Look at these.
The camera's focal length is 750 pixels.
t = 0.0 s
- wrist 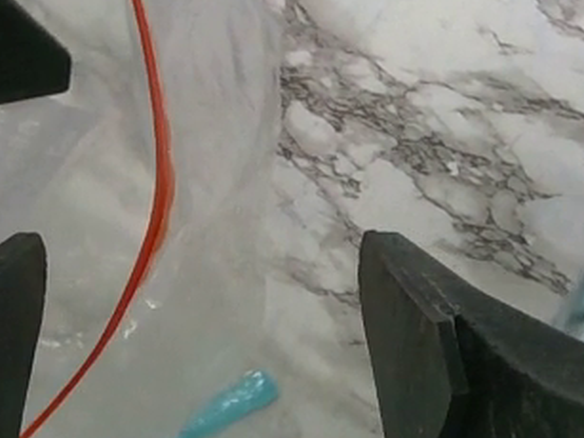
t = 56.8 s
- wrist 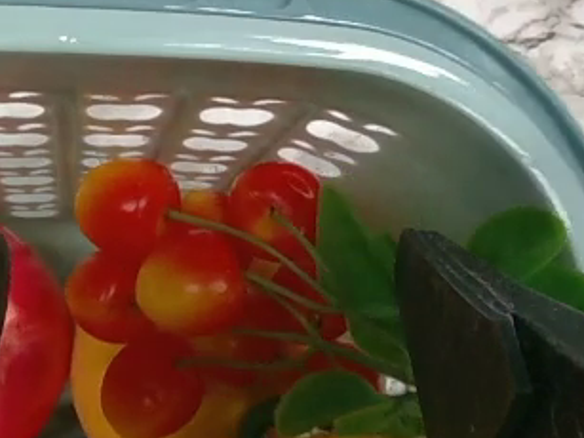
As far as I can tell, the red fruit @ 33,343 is twenty centimetres from the camera.
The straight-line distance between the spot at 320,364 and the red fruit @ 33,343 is eight centimetres.
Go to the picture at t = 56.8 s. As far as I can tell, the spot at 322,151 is sixteen centimetres from the camera.
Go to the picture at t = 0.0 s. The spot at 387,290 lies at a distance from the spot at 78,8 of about forty centimetres.
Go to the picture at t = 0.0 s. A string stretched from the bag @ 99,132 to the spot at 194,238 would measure nine centimetres.
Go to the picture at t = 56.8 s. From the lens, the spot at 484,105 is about thirteen centimetres away.
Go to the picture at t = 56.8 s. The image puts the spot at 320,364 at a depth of eighteen centimetres.
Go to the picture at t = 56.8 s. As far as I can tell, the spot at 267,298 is eighteen centimetres from the camera.
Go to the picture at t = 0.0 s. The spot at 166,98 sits forty-four centimetres from the camera.
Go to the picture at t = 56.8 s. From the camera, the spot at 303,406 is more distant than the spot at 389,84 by five centimetres.
